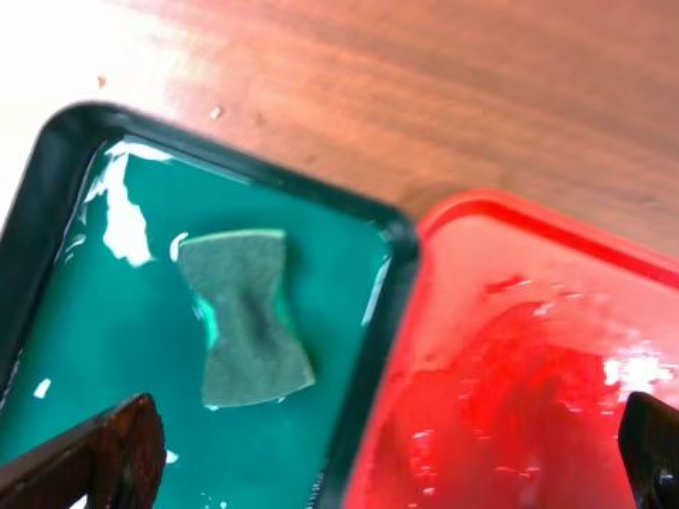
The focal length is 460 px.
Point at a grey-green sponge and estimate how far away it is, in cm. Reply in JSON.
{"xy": [245, 318], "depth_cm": 23.2}
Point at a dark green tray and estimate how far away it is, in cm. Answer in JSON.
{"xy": [24, 283], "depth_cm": 21.9}
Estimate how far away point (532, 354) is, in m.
0.299
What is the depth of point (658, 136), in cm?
32.2
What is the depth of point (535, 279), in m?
0.298
